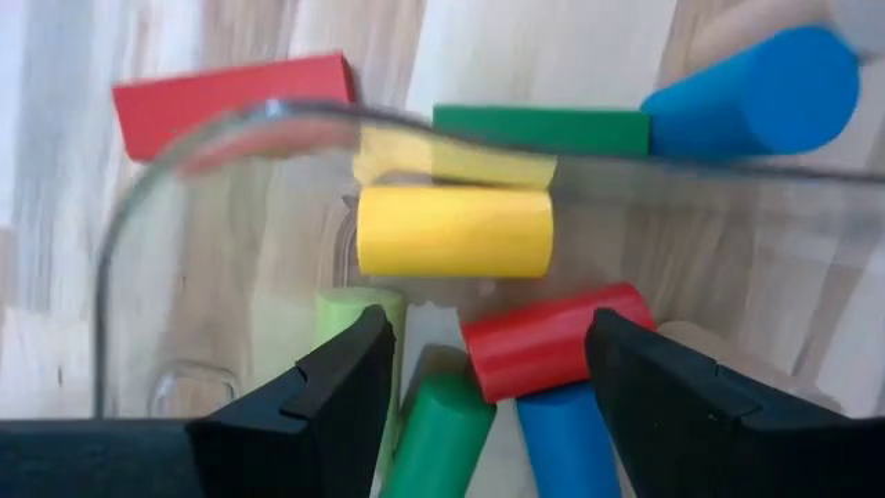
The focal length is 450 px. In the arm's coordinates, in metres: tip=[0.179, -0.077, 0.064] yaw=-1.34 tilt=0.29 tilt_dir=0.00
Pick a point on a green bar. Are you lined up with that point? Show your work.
Green bar: at (450, 419)
Spot straight below the gripper: (463, 293)
Error right in the picture ≈ -0.007 m
Error up in the picture ≈ -0.036 m
Picture right, in the arm's axes = (cos(yaw), sin(yaw)) = (cos(-1.34), sin(-1.34)) = (0.229, -0.973)
Picture up, in the arm's axes = (-sin(yaw), cos(yaw)) = (0.973, 0.229)
Move = error right × picture right + error up × picture up = -0.007 × (0.229, -0.973) + (-0.036) × (0.973, 0.229) = (-0.037, -0.001) m
New position = tip + move = (0.179, -0.077) + (-0.037, -0.001) = (0.142, -0.078) m
Length of the move = √((-0.037)² + (-0.001)²) = 0.037 m
Lined up (within 0.02 m)? 0.037 ≥ 0.02, so no
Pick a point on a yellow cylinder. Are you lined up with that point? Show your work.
Yellow cylinder: at (434, 230)
Spot straight below the gripper: (463, 293)
Error right in the picture ≈ -0.013 m
Error up in the picture ≈ 0.025 m
Picture right, in the arm's axes = (cos(yaw), sin(yaw)) = (cos(-1.34), sin(-1.34)) = (0.229, -0.973)
Picture up, in the arm's axes = (-sin(yaw), cos(yaw)) = (0.973, 0.229)
Move = error right × picture right + error up × picture up = -0.013 × (0.229, -0.973) + 0.025 × (0.973, 0.229) = (0.021, 0.018) m
New position = tip + move = (0.179, -0.077) + (0.021, 0.018) = (0.200, -0.059) m
Length of the move = √(0.021² + 0.018²) = 0.028 m
Lined up (within 0.02 m)? 0.028 ≥ 0.02, so no
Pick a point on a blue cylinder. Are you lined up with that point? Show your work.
Blue cylinder: at (766, 104)
Spot straight below the gripper: (463, 293)
Error right in the picture ≈ 0.065 m
Error up in the picture ≈ 0.055 m
Picture right, in the arm's axes = (cos(yaw), sin(yaw)) = (cos(-1.34), sin(-1.34)) = (0.229, -0.973)
Picture up, in the arm's axes = (-sin(yaw), cos(yaw)) = (0.973, 0.229)
Move = error right × picture right + error up × picture up = 0.065 × (0.229, -0.973) + 0.055 × (0.973, 0.229) = (0.068, -0.051) m
New position = tip + move = (0.179, -0.077) + (0.068, -0.051) = (0.247, -0.128) m
Length of the move = √(0.068² + (-0.051)²) = 0.085 m
Lined up (within 0.02 m)? 0.085 ≥ 0.02, so no
